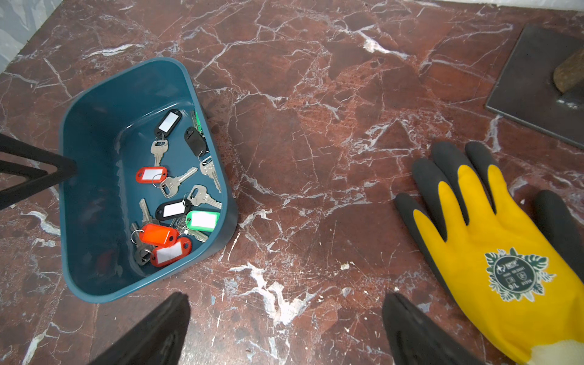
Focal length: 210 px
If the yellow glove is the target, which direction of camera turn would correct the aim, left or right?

Right

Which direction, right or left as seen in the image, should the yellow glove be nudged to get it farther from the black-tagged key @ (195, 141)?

Right

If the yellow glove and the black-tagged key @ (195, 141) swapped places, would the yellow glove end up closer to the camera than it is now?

No

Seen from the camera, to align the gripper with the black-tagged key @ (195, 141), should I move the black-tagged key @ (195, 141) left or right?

Right

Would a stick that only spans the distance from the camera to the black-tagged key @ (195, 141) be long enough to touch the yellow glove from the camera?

Yes

